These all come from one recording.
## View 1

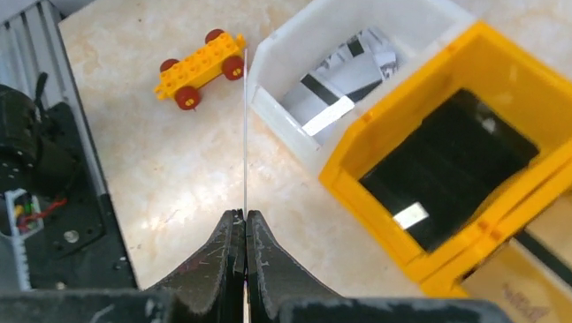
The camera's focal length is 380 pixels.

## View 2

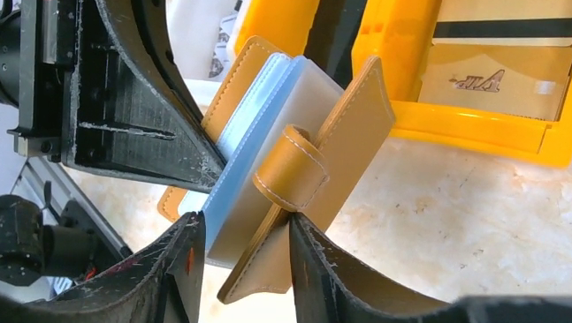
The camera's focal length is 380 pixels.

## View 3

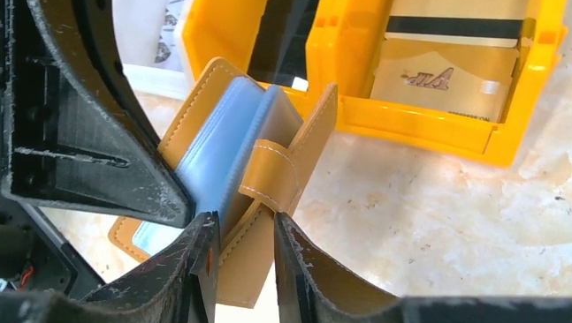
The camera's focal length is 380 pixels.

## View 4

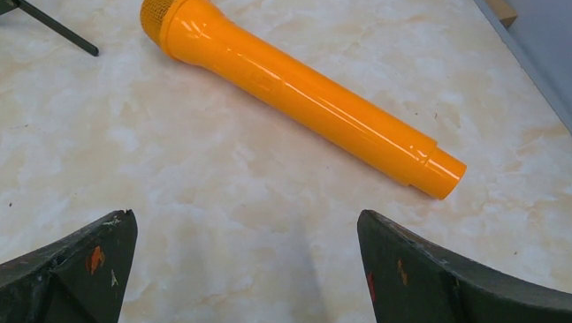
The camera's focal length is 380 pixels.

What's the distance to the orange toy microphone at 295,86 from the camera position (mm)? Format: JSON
{"result_mm": 235}

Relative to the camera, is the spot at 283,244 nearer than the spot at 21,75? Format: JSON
{"result": true}

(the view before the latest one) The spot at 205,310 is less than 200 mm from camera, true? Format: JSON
{"result": true}

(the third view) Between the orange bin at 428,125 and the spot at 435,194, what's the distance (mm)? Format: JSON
{"result_mm": 55}

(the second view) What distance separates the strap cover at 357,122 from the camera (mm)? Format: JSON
{"result_mm": 164}

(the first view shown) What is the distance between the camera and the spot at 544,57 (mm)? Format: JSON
{"result_mm": 383}

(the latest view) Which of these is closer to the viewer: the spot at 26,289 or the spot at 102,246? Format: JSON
{"result": "spot at 26,289"}

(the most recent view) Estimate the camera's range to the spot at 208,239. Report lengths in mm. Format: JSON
{"result_mm": 212}

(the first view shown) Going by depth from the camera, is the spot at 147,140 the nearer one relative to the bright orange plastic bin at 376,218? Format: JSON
{"result": false}

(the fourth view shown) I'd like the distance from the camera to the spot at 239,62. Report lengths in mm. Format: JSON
{"result_mm": 243}

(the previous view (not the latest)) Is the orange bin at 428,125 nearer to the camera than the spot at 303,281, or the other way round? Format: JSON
{"result": "spot at 303,281"}

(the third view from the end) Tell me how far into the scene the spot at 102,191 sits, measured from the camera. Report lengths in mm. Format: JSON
{"result_mm": 515}

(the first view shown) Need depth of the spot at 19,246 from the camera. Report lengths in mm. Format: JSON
{"result_mm": 418}

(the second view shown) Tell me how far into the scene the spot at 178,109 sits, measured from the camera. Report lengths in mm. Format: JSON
{"result_mm": 176}

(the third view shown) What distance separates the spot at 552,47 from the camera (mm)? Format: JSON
{"result_mm": 195}

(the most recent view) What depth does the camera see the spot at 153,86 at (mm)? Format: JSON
{"result_mm": 268}

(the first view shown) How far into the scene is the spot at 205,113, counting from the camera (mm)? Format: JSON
{"result_mm": 437}

